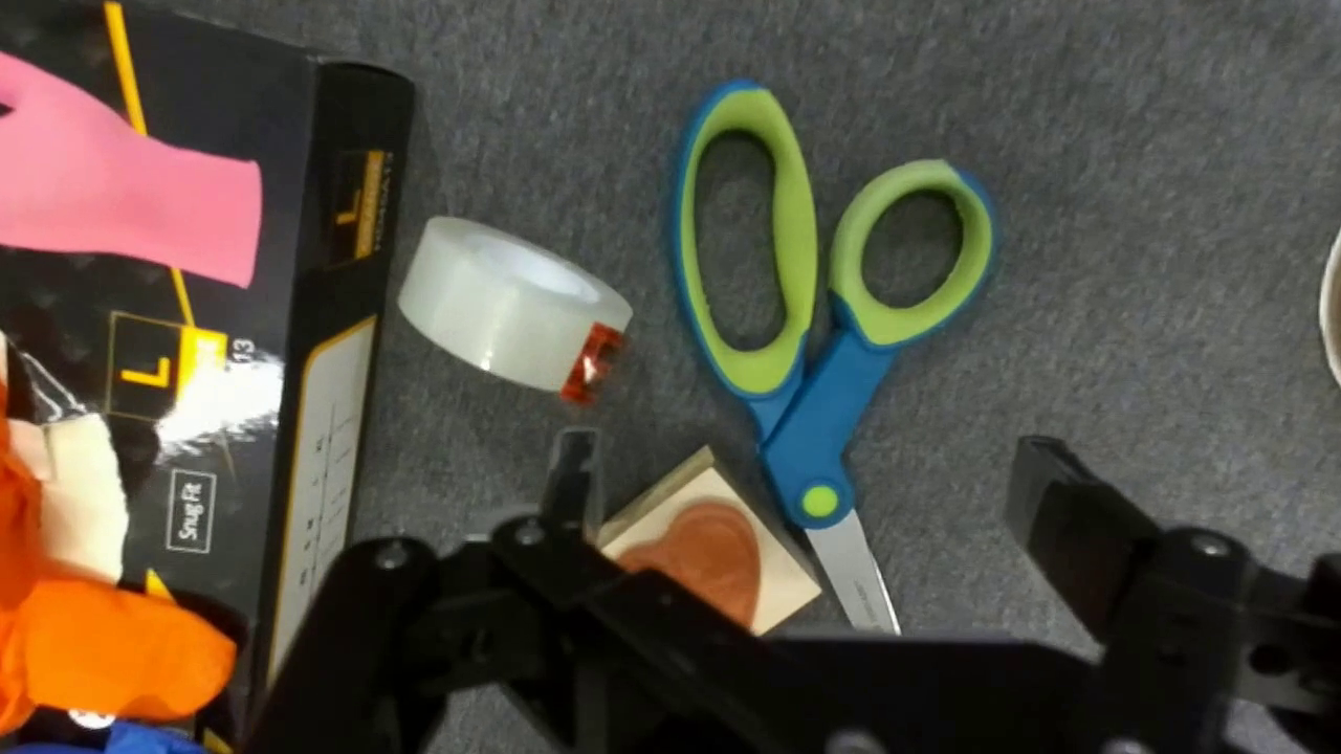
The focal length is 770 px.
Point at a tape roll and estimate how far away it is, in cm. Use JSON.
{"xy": [500, 302], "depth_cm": 16.8}
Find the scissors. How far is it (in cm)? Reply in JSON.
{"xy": [808, 399], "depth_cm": 21.1}
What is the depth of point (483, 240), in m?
0.188
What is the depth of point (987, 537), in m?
0.234
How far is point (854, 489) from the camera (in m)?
0.230
